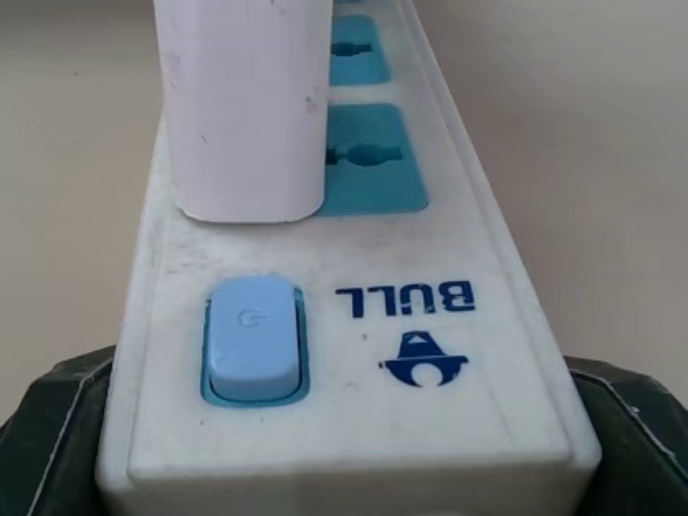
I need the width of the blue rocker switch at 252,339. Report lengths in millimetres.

12 millimetres.

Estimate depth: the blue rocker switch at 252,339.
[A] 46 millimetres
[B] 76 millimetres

B

